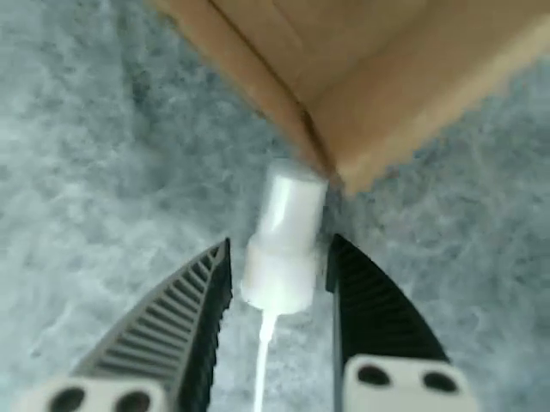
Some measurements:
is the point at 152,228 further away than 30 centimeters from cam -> no
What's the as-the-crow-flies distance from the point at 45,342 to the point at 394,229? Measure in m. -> 0.147 meters
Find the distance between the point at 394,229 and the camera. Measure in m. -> 0.133 meters
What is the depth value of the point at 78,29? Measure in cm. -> 12.0 centimeters
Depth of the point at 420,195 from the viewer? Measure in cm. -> 12.9 centimeters
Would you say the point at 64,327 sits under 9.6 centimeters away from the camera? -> no
